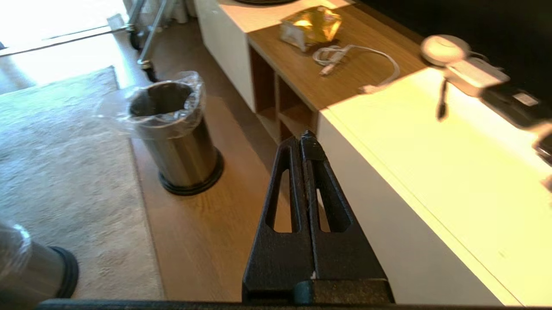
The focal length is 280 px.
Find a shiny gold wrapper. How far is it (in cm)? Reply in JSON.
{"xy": [309, 27], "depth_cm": 66.4}
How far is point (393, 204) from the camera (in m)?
0.462
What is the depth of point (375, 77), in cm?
62.4
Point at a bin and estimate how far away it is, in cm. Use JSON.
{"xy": [39, 267], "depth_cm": 66.4}
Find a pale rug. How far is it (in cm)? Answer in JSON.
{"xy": [71, 194], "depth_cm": 93.9}
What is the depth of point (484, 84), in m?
0.559
